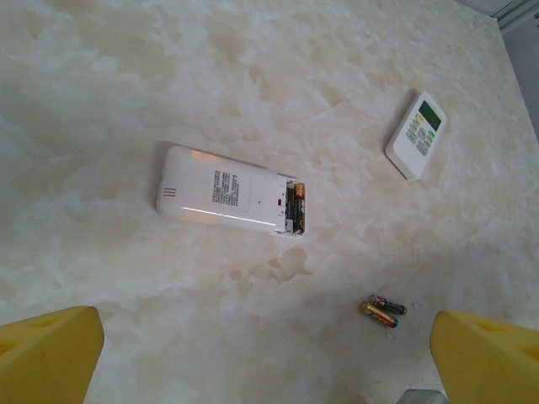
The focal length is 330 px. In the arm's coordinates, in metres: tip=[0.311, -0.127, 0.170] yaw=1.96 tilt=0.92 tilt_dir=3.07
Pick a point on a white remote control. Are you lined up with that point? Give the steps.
White remote control: pixel (410, 147)
Where the gripper would land, going straight down: (150, 321)
Gap right in the picture: about 0.268 m
Gap up in the picture: about 0.194 m
Picture right, in the arm's axes = (cos(yaw), sin(yaw)) = (cos(1.96), sin(1.96)) = (-0.379, 0.925)
Picture up, in the arm's axes = (-sin(yaw), cos(yaw)) = (-0.925, -0.379)
Move = gap right * picture right + gap up * picture up = 0.268 * (-0.379, 0.925) + 0.194 * (-0.925, -0.379) = (-0.281, 0.174) m
Target = tip + move = (0.311, -0.127) + (-0.281, 0.174) = (0.030, 0.047) m
Length of the move = sqrt((-0.281)^2 + 0.174^2) = 0.331 m
Lined up (within 0.02 m)? 0.331 >= 0.02, so no
